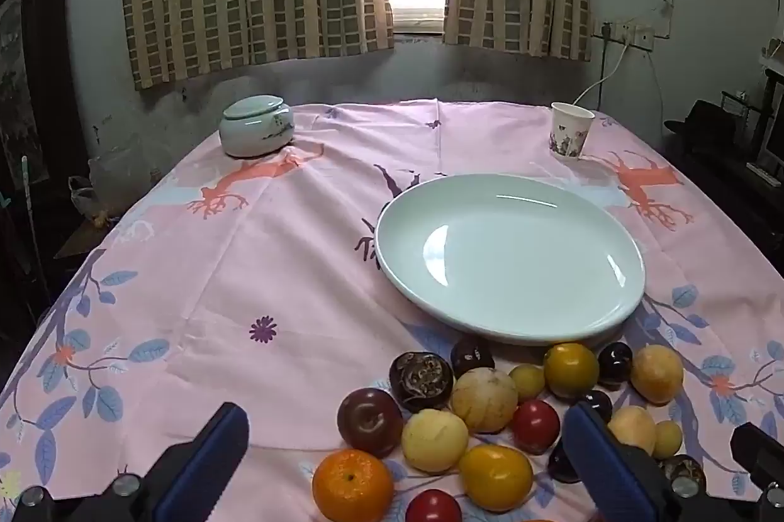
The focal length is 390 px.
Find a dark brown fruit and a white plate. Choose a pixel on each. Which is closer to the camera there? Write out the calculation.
Dark brown fruit: at (419, 376), depth ≈ 24.6 cm
White plate: at (513, 260), depth ≈ 35.8 cm
Comparison: 24.6 < 35.8
Closer: dark brown fruit
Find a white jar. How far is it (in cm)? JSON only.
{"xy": [258, 126], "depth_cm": 56.0}
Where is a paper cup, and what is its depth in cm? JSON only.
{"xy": [572, 120], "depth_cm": 50.1}
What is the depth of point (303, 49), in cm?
91.1
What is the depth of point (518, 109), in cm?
72.5
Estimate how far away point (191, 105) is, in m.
1.129
